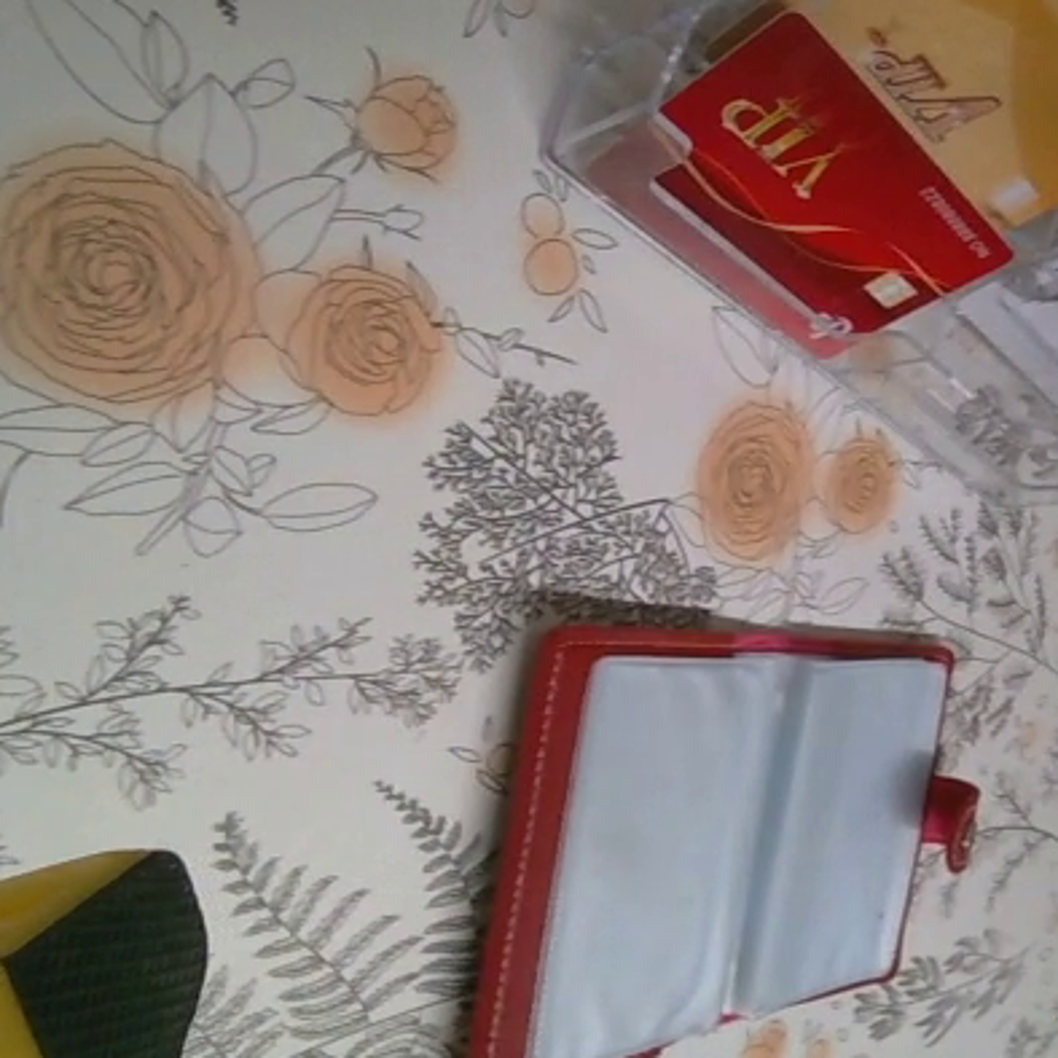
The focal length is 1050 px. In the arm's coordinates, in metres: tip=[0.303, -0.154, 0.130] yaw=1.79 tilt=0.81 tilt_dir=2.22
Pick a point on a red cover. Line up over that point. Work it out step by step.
Red cover: at (565, 659)
Spot straight below the gripper: (232, 650)
Offset right in the picture ≈ 0.063 m
Offset up in the picture ≈ -0.013 m
Picture right, in the arm's axes = (cos(yaw), sin(yaw)) = (cos(1.79), sin(1.79)) = (-0.217, 0.976)
Picture up, in the arm's axes = (-sin(yaw), cos(yaw)) = (-0.976, -0.217)
Move = offset right · picture right + offset up · picture up = 0.063 · (-0.217, 0.976) + (-0.013) · (-0.976, -0.217) = (-0.001, 0.064) m
Target = tip + move = (0.303, -0.154) + (-0.001, 0.064) = (0.302, -0.090) m
Length of the move = √((-0.001)² + 0.064²) = 0.064 m
Lined up already (within 0.02 m)? 0.064 ≥ 0.02, so no
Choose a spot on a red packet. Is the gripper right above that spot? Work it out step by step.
Red packet: at (726, 798)
Spot straight below the gripper: (232, 650)
Offset right in the picture ≈ 0.109 m
Offset up in the picture ≈ -0.058 m
Picture right, in the arm's axes = (cos(yaw), sin(yaw)) = (cos(1.79), sin(1.79)) = (-0.217, 0.976)
Picture up, in the arm's axes = (-sin(yaw), cos(yaw)) = (-0.976, -0.217)
Move = offset right · picture right + offset up · picture up = 0.109 · (-0.217, 0.976) + (-0.058) · (-0.976, -0.217) = (0.033, 0.119) m
Target = tip + move = (0.303, -0.154) + (0.033, 0.119) = (0.336, -0.035) m
Length of the move = √(0.033² + 0.119²) = 0.123 m
Lined up (within 0.02 m)? 0.123 ≥ 0.02, so no
